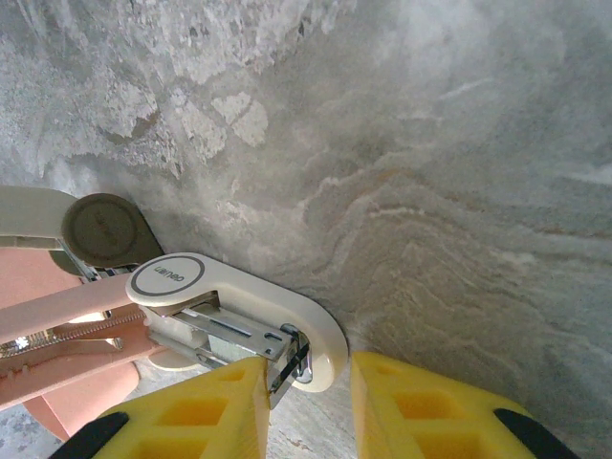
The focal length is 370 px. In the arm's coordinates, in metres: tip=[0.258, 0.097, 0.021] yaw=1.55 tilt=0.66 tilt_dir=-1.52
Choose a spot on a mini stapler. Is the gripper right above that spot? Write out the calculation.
Mini stapler: pixel (239, 292)
Going straight down, the gripper lands at: (322, 359)
Error right in the picture: about -0.026 m
Error up in the picture: about 0.012 m
Picture right, in the arm's axes = (cos(yaw), sin(yaw)) = (cos(1.55), sin(1.55)) = (0.021, 1.000)
Picture up, in the arm's axes = (-sin(yaw), cos(yaw)) = (-1.000, 0.021)
Move = error right * picture right + error up * picture up = -0.026 * (0.021, 1.000) + 0.012 * (-1.000, 0.021) = (-0.013, -0.026) m
Goal = tip + move = (0.258, 0.097) + (-0.013, -0.026) = (0.245, 0.071) m
Length of the move = sqrt((-0.013)^2 + (-0.026)^2) = 0.029 m
Lined up (within 0.02 m)? 0.029 >= 0.02, so no
